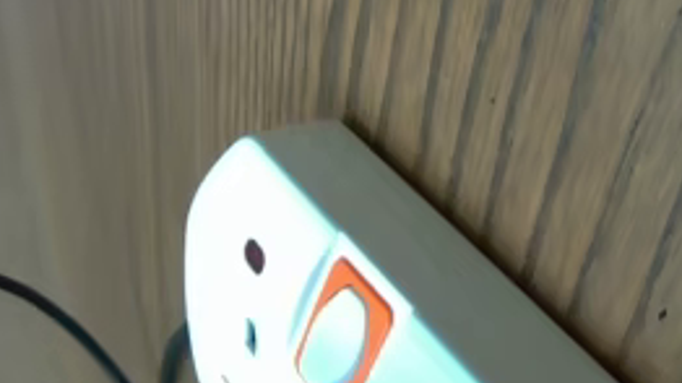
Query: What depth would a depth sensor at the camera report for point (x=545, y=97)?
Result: 10.9 centimeters
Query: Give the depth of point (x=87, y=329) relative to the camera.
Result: 39.7 centimeters
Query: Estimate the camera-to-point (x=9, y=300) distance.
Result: 48.8 centimeters
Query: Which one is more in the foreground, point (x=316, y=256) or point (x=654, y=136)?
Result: point (x=654, y=136)
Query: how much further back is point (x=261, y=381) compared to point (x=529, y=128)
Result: 3.9 centimeters
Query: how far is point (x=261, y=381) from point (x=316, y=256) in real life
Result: 3.3 centimeters
